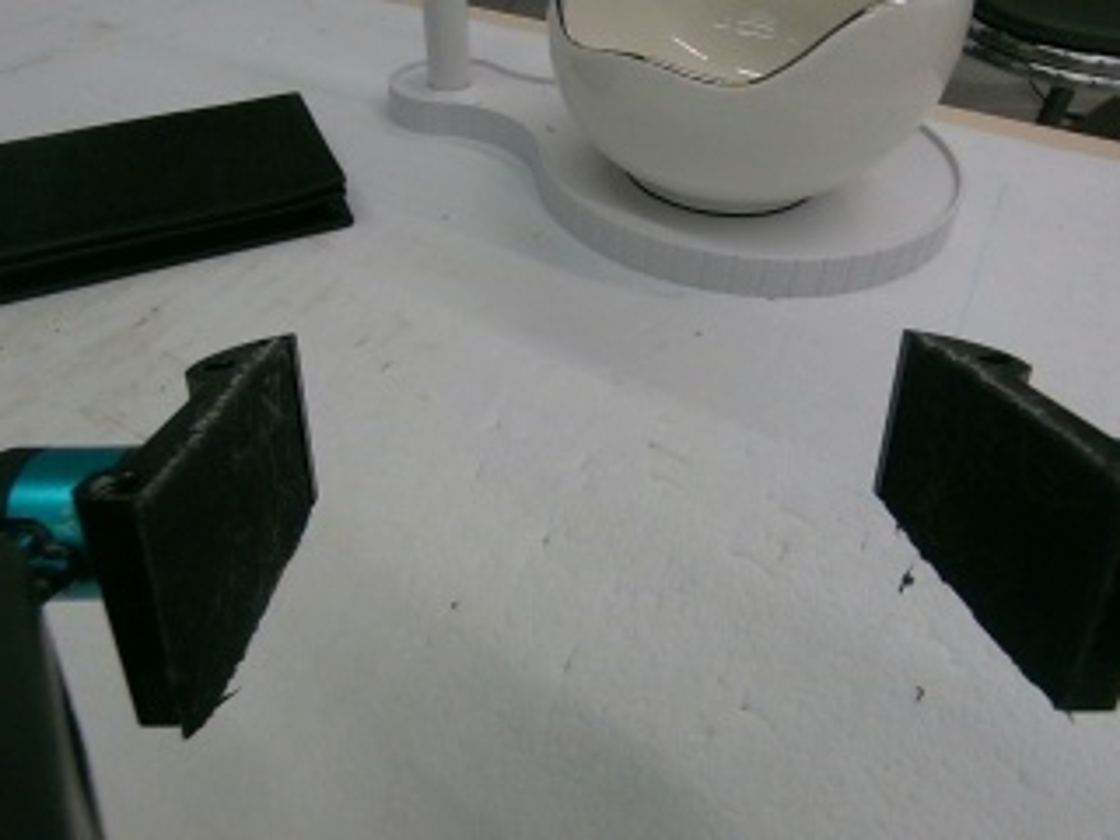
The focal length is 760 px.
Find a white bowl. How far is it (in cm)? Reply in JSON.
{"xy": [743, 96], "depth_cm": 21.5}
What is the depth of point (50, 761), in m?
0.047
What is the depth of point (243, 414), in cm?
9.1
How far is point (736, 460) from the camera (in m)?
0.206
